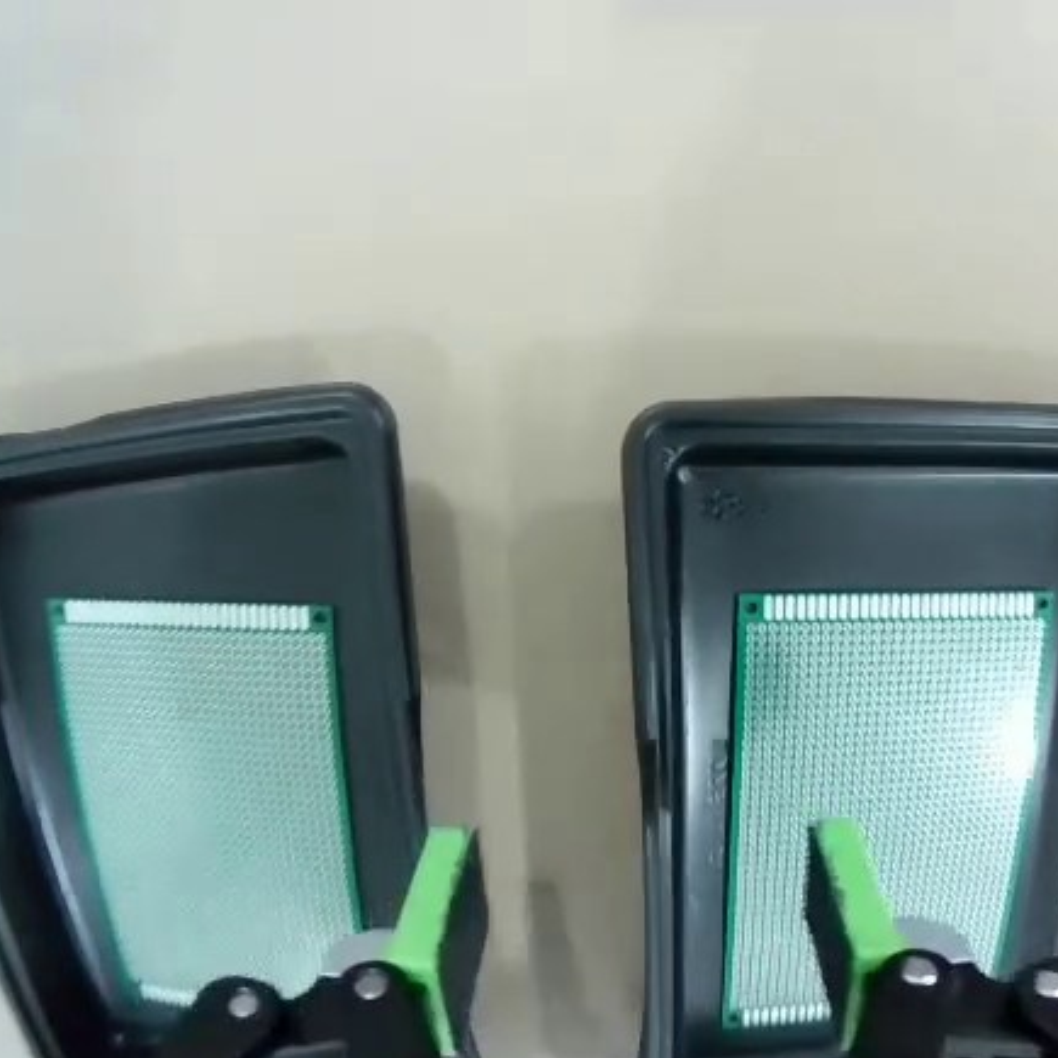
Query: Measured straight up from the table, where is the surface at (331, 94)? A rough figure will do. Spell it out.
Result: zero millimetres
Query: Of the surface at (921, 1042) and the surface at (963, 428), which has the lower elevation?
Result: the surface at (963, 428)
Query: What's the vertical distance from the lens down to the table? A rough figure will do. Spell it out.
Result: one hundred ninety-two millimetres
